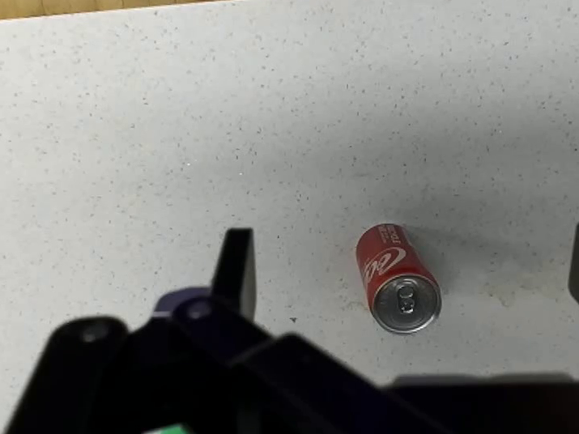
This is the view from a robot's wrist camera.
I'm checking: the point at (x=569, y=304) further than 10 inches from the camera?
Yes.
which of the point at (x=395, y=398) and the point at (x=134, y=106) does the camera see from farther away
point at (x=134, y=106)
What is the true 3D distance from the point at (x=395, y=398) to the point at (x=129, y=116)? Measure in inches.
18.1
So how far is the point at (x=134, y=106) from the point at (x=210, y=202)? Measure in inches.
4.1
